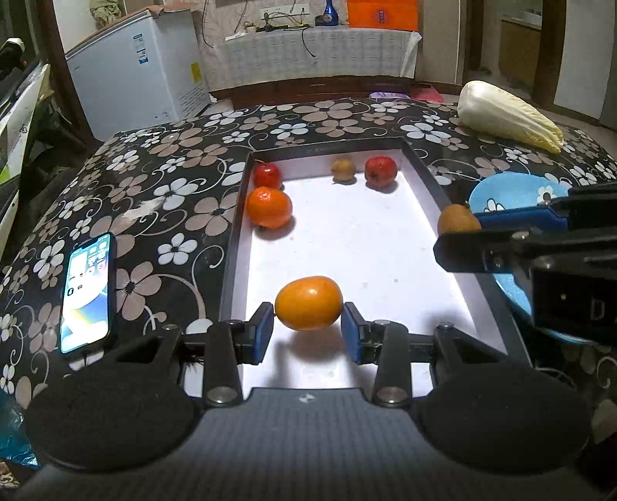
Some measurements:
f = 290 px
[request] For this image, determine the depth of point (117, 363). No need to be exact.
[reply] 6 cm.
[request] Between point (117, 363) and point (389, 301), what's the distance? No need to be exact.
[reply] 18 cm.
[request] Which one's further back, point (101, 159) or point (389, 301)?
[reply] Point (101, 159).
